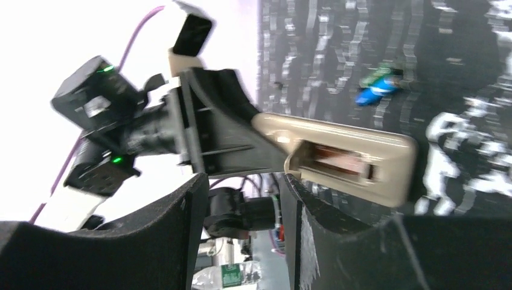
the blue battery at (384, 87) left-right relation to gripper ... right
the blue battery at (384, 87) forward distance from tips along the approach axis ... 2.6 in
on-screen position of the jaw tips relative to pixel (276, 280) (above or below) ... above
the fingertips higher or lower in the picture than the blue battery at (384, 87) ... lower
